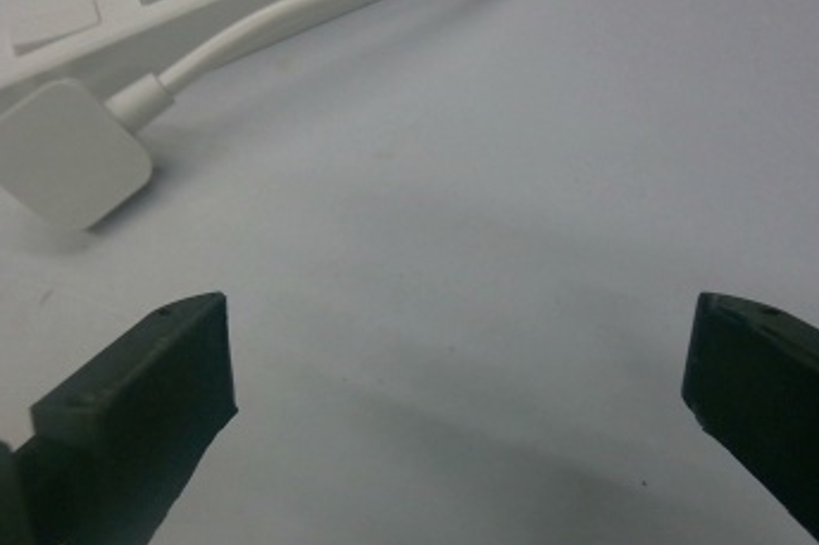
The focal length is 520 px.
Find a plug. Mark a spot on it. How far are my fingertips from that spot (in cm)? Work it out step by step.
Where the fingertips would meet: at (449, 312), depth ≈ 11.2 cm
Plug: at (65, 153), depth ≈ 14.9 cm
Ahead = object depth − fingertip depth = 14.9 − 11.2 = 3.7 cm
Right of the fingertips ≈ -10.8 cm
Down from the fingertips ≈ -4.4 cm
Total distance = √(ahead² + right² + down²) = √(3.7² + (-10.8)² + (-4.4)²) = 12.2 cm
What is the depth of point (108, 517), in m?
0.062
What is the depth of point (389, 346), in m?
0.143
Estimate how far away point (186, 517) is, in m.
0.131
